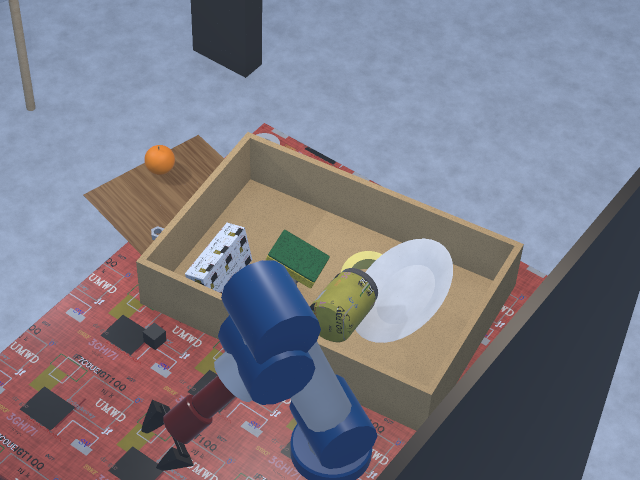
please estimate depth for the jar seen at x=344, y=304
(in meters)
2.48 metres
Say the depth of the sponge seen at x=298, y=258. (in meters)
2.66 metres
The spot at x=216, y=140 further away than the box seen at x=221, y=258?
yes
